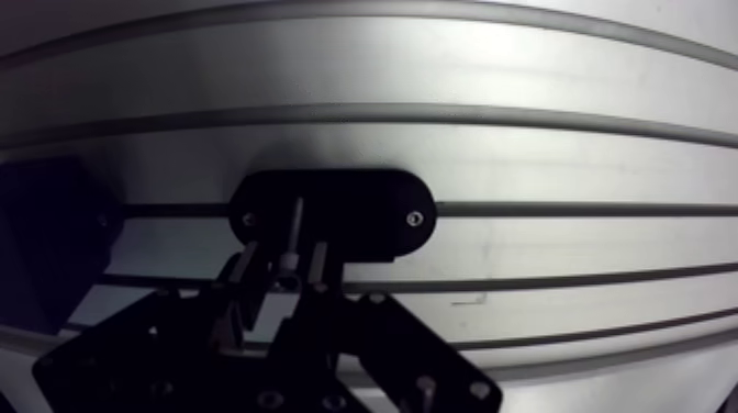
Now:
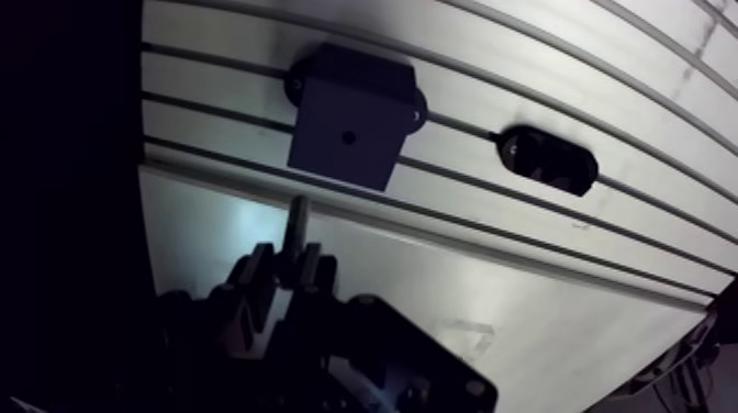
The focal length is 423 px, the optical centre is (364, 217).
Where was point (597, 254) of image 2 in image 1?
[533, 331]
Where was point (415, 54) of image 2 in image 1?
[77, 135]
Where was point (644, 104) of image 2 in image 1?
[458, 36]
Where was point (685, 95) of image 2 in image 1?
out of view
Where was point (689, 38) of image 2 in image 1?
out of view
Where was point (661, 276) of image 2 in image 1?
[671, 317]
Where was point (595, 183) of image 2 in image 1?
[451, 222]
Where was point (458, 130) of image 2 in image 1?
[171, 217]
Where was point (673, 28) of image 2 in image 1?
out of view
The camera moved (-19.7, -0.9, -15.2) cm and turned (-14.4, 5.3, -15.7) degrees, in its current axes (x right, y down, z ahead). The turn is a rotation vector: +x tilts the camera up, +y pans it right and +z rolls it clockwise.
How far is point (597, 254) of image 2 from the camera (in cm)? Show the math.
In image 1: (533, 331)
Lens distortion: too large to triangulate
Estimated depth ≈ 43.1 cm
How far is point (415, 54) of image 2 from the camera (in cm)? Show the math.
In image 1: (77, 135)
Lens distortion: too large to triangulate
Estimated depth ≈ 31.2 cm
